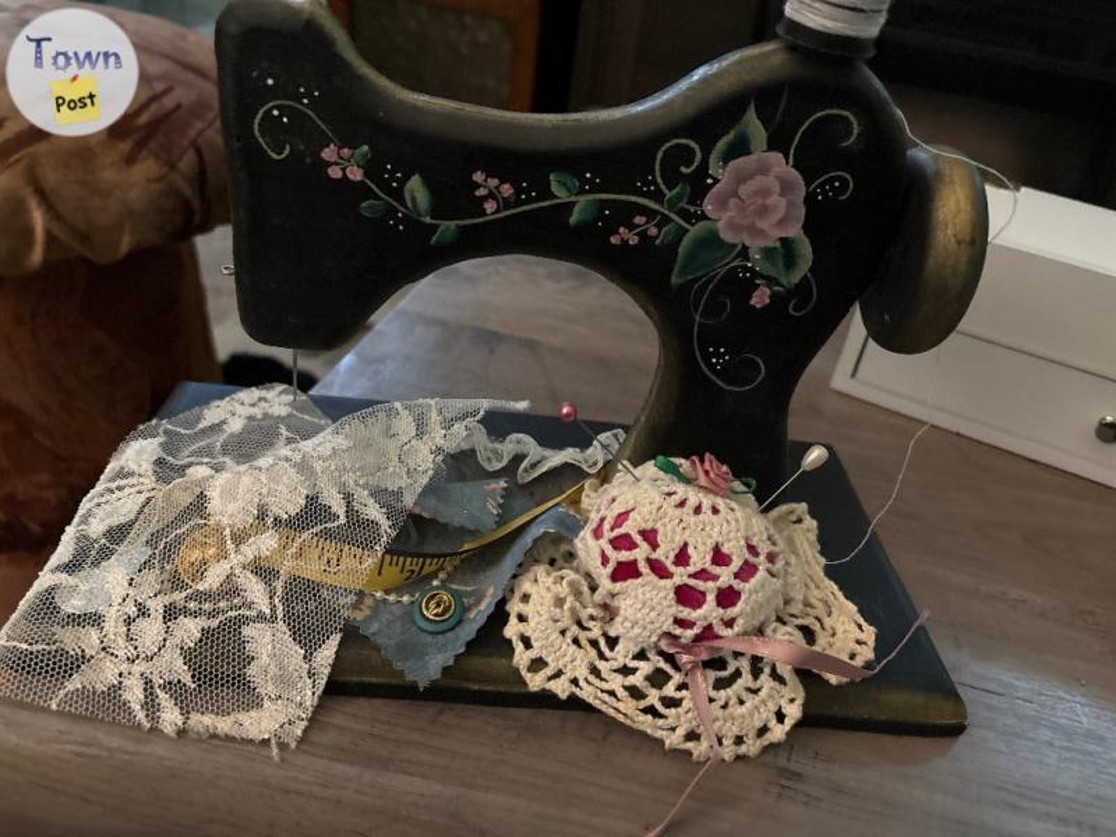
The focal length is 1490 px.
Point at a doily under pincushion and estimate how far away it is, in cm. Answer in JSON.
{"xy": [684, 600], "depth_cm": 41.8}
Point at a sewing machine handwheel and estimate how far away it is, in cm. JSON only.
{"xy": [931, 255], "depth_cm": 41.0}
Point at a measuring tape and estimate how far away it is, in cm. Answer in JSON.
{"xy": [335, 553], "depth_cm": 45.0}
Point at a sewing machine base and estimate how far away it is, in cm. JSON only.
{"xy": [823, 707], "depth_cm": 43.4}
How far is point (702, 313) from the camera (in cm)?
44.5
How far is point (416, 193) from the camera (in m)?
0.422
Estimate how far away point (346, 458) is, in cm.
47.7
